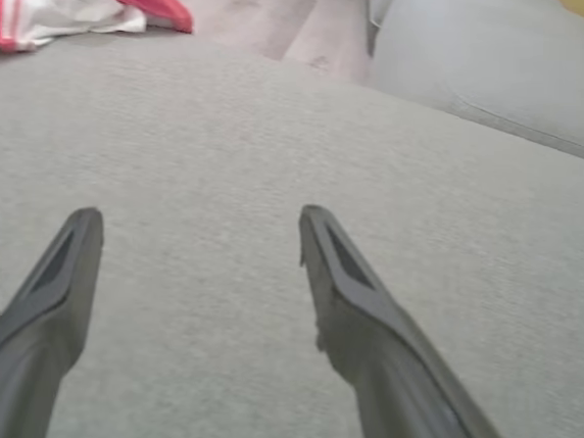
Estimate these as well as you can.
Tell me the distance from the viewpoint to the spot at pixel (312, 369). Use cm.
21.3 cm
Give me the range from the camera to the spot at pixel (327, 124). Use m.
0.377 m
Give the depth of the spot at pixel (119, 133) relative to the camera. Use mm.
291 mm
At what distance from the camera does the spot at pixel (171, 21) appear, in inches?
18.9 in
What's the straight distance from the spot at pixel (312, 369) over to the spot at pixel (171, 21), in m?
0.394 m
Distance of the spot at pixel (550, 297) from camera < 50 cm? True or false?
True
